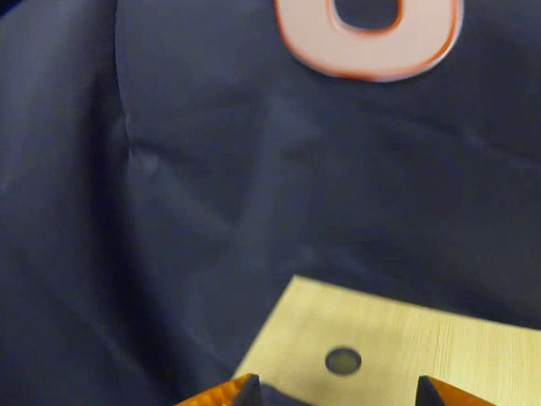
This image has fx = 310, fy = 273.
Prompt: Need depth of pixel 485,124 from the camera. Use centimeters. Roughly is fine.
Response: 32 centimeters

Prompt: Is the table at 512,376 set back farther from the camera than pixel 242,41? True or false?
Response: false

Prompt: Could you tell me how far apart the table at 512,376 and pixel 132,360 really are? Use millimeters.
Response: 897 millimeters

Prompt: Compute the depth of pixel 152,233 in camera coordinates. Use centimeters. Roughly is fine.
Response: 73 centimeters

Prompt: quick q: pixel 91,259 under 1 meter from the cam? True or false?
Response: true

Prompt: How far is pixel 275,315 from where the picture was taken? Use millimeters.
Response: 500 millimeters

